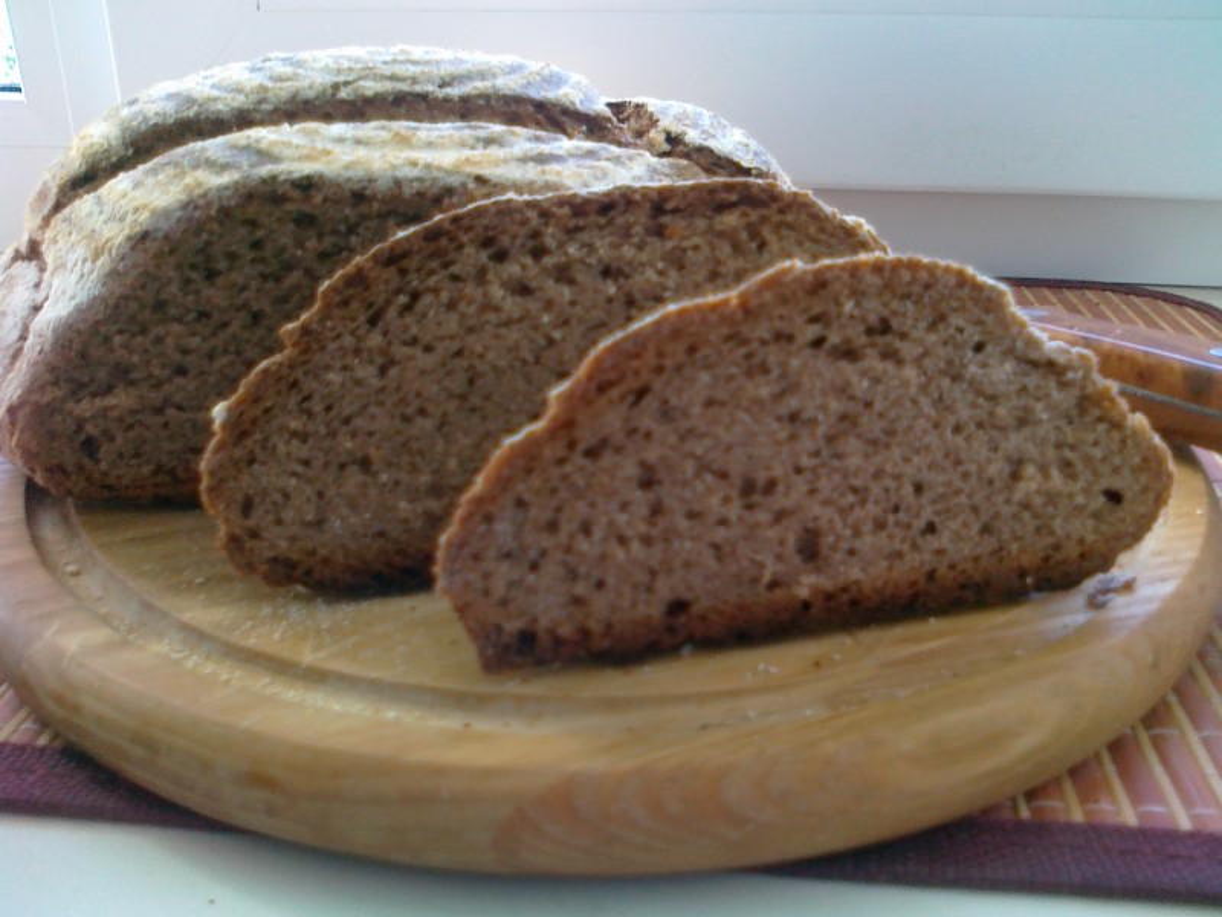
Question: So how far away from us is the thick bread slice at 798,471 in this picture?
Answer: 12.4in

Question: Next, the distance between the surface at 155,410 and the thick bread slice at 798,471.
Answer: 5.9in

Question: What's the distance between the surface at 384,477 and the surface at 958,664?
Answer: 4.8in

